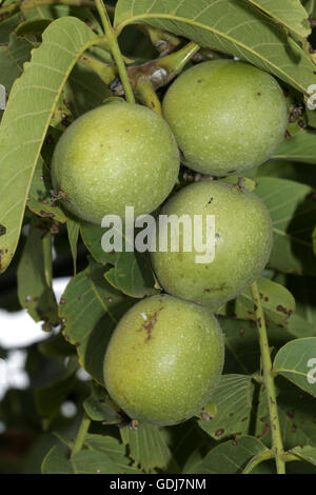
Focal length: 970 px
Input: Is the green walnut fruit at <163, 360> nearer the camera than the spot at <280, 313> is?
Output: yes
Input: Does the green leaf at <91, 316> fall at a range of less than 0.2 metres from the camera?
Output: no
Input: Compute the depth of the leaf stem at <269, 381> in camera coordinates. Measure in meters. Number only.
Output: 0.388
Input: What's the distance to the spot at <193, 332> from the camera position, in meters? Number only.
Output: 0.361
Input: What's the distance from my viewpoint to the spot at <130, 234>, in meters? Number only.
Output: 0.389
Input: Please verify whether the lens is less than 0.57 metres from the spot at <79, 285>.
Output: yes
